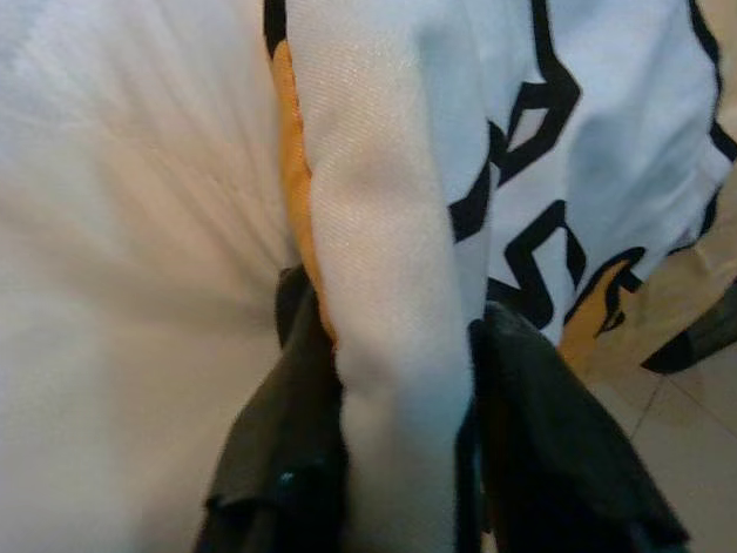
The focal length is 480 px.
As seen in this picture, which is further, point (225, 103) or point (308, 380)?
point (225, 103)

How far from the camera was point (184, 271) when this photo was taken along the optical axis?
95 mm

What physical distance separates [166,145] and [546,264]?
0.09 metres

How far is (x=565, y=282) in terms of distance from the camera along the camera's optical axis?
0.13 metres

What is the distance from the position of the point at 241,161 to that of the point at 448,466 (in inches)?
2.79

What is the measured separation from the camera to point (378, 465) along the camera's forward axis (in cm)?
5.9

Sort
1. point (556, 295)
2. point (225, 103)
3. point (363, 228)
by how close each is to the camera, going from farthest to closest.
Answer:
1. point (556, 295)
2. point (225, 103)
3. point (363, 228)

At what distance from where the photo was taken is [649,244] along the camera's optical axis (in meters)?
0.18

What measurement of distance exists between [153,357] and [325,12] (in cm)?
6.6

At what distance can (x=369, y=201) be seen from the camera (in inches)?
2.40

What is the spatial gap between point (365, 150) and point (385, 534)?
0.160 feet

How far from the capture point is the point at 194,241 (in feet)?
0.32

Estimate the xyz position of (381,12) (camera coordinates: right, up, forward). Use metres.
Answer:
(0.002, 0.035, 0.063)

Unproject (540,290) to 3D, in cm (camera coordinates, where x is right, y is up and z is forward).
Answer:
(4.3, -0.4, 12.0)

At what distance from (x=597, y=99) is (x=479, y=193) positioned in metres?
0.07

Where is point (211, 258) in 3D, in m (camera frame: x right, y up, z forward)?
(-0.032, 0.004, 0.098)

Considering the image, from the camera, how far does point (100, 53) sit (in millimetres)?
89

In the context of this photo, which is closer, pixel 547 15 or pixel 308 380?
pixel 308 380

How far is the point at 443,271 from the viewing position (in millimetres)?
60

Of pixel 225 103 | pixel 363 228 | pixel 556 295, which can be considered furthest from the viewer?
pixel 556 295

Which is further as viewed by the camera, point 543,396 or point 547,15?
point 547,15

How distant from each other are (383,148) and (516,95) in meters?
0.06

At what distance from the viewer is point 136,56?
9.1cm
